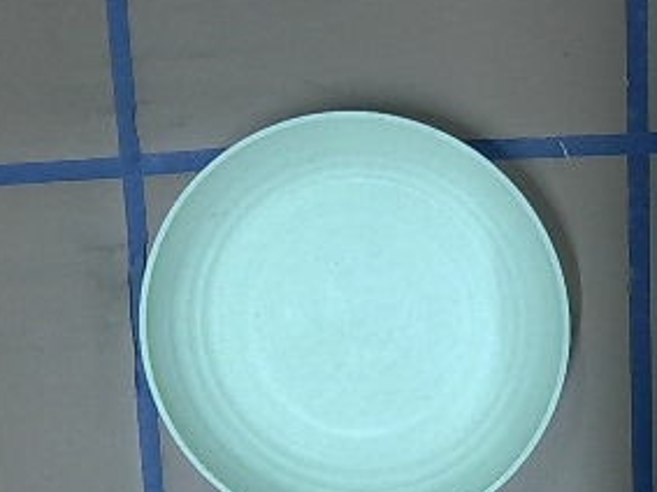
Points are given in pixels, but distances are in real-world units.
The spot at 302,414 to the spot at 172,184, how far?
=> 12.8 centimeters
The spot at 286,205 to the spot at 451,54, how far?
=> 10.6 centimeters
The spot at 145,170 to the spot at 546,152, how far?
=> 19.4 centimeters
